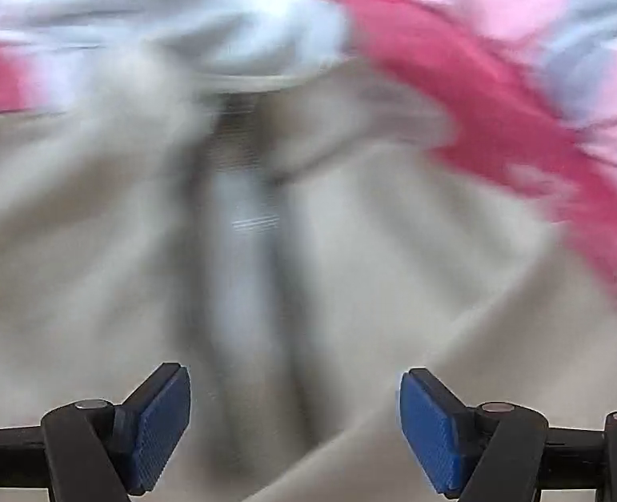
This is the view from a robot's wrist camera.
- Estimate the distance between the camera and the point at <406, 346>.
- Roughly 11.3 inches.
- How far do you reckon the point at <18, 351> is from the point at <406, 346>?
- Roughly 7.1 inches.
- Compare the point at <304, 102> with the point at <19, 222>: which one is closer to the camera?
- The point at <19, 222>.
- Find the distance between the point at <304, 102> and the point at <19, 222>.
- Roughly 6.9 inches.
- Between the point at <494, 202> and the point at <18, 351>, what's closest to the camera?
- The point at <18, 351>.
- Guess how far the point at <413, 488> is from the lens.
- Roughly 9.2 inches.
